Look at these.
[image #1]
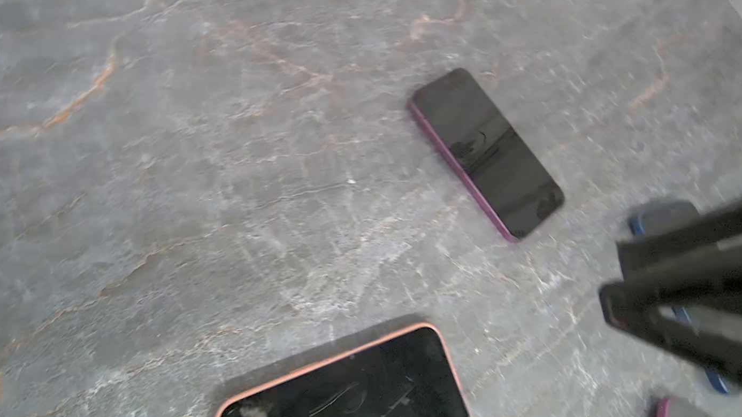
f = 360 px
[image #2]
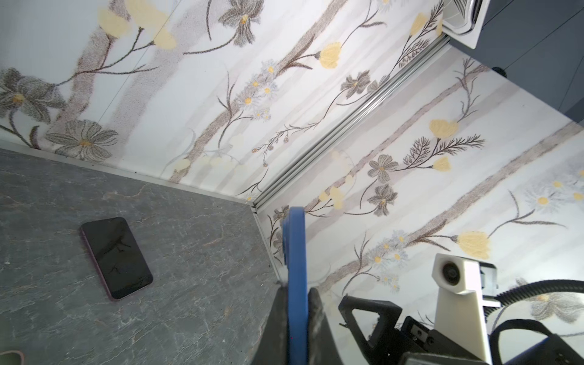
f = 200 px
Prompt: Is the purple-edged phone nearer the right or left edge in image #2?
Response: Left

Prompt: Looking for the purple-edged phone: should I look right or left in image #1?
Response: Right

